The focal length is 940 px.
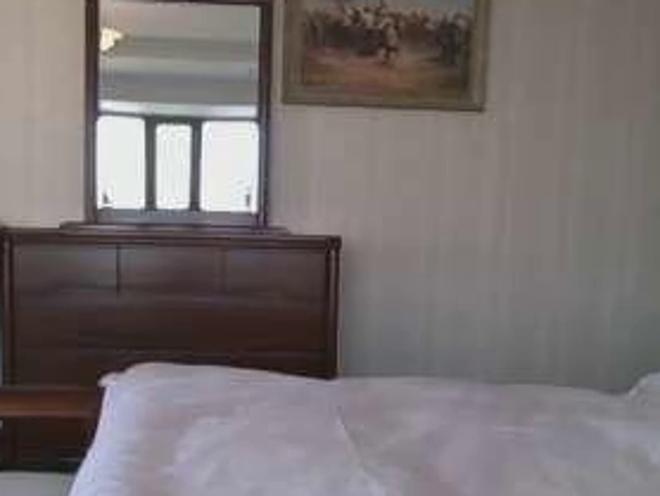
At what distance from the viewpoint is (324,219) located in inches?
146.99

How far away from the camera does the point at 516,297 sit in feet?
12.578

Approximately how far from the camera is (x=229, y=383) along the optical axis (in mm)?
1555

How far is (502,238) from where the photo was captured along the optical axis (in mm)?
3824

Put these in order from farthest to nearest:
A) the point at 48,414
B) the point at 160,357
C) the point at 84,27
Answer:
the point at 84,27
the point at 160,357
the point at 48,414

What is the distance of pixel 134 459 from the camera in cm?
109.7

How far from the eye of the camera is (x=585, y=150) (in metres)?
3.860

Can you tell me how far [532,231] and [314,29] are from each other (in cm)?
117.2

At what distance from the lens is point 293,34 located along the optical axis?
369.6 centimetres

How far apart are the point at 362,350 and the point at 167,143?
3.625 ft

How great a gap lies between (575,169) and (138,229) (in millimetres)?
1770

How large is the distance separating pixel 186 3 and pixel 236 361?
4.515 ft

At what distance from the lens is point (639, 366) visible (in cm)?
390.3

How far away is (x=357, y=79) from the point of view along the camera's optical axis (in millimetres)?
3733

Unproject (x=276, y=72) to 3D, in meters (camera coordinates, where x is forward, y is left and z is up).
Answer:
(3.690, 0.205, 0.663)

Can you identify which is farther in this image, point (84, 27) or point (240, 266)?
point (84, 27)

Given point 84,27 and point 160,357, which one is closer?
point 160,357

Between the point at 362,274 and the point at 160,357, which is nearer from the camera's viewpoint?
the point at 160,357

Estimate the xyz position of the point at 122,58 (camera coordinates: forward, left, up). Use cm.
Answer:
(358.5, 77.5, 70.0)

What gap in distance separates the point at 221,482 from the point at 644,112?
3.308 m

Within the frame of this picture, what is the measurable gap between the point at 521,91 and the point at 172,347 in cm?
173.2

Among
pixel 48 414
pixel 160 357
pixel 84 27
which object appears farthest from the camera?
pixel 84 27

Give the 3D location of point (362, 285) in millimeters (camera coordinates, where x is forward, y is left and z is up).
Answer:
(3755, -128, -157)
